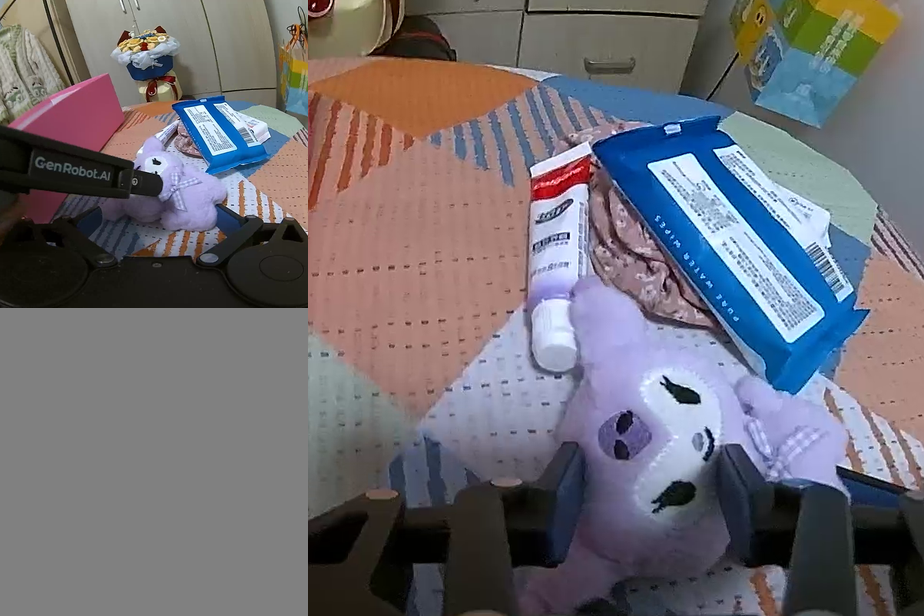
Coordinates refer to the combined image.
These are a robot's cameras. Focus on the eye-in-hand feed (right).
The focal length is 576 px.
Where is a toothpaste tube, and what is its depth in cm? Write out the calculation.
Location: (555, 237)
Opposite edges: (528, 257), (590, 258)
Size in pixels = sqrt((590 - 528)^2 + (258 - 257)^2) = 62 px
Actual size ≈ 2.5 cm
Depth = focal length * actual size / size in pixels = 576 * 2.5 / 62 = 23.2 cm
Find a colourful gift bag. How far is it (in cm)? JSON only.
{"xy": [811, 36], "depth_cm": 58.1}
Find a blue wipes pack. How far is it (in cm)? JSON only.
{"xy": [731, 230], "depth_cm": 22.4}
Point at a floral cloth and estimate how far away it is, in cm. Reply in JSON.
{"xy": [631, 259], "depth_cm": 23.4}
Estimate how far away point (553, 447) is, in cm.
18.6
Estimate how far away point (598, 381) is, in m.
0.160
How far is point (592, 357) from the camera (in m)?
0.167
